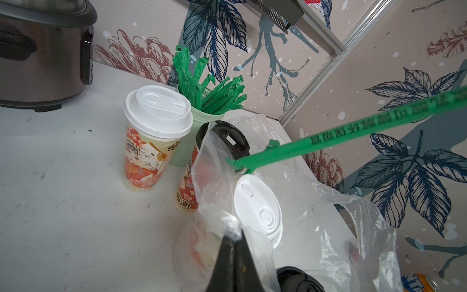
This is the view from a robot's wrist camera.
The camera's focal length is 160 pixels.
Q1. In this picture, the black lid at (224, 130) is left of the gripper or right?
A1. left

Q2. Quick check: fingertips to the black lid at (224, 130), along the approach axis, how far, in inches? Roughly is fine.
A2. 7

